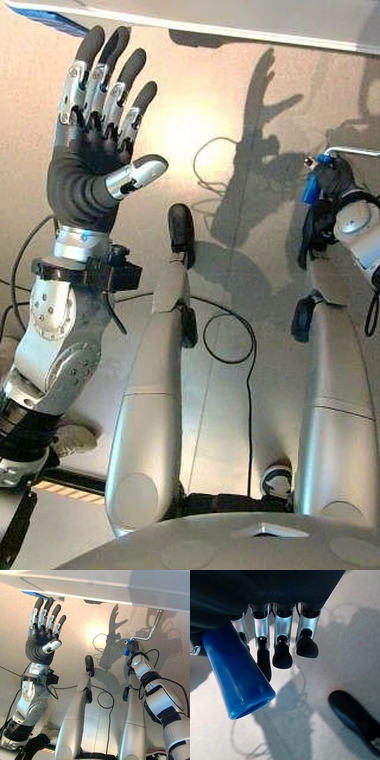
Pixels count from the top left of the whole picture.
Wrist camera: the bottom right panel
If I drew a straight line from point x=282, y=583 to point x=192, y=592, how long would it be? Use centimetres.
4.1 centimetres
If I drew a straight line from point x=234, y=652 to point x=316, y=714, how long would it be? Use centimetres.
38.3 centimetres
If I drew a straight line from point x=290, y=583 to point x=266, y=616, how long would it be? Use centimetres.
6.0 centimetres
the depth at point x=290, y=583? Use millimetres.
65 millimetres
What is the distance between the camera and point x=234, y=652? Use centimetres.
8.3 centimetres
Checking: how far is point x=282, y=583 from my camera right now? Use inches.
2.5 inches
